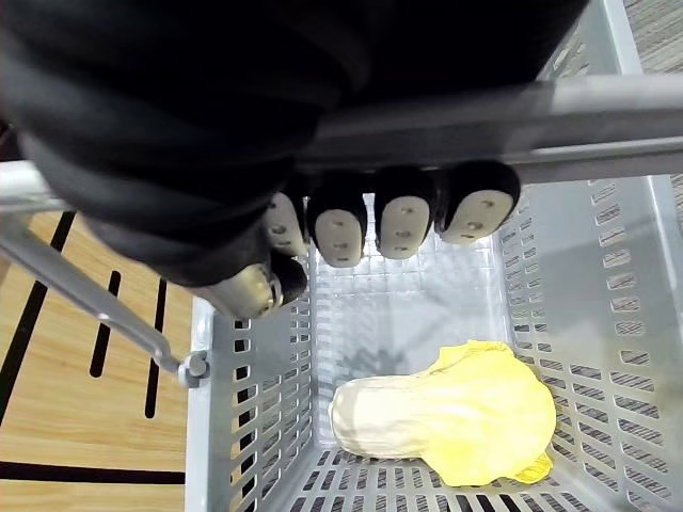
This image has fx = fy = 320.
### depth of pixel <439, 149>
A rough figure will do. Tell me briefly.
About 7 cm from the camera.

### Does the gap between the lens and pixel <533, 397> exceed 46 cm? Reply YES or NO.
NO

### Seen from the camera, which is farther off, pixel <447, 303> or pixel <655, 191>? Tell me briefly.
Pixel <447, 303>, it's more distant.

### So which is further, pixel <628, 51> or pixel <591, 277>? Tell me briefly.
Pixel <591, 277>, it's more distant.

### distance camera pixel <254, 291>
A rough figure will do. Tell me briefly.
Pixel <254, 291> sits about 9 cm away.

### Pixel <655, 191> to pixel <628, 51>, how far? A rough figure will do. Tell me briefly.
7 cm or so.

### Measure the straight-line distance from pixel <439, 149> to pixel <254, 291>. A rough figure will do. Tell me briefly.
My estimate is 6 cm.

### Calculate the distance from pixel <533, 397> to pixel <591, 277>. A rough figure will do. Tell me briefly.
roughly 11 cm

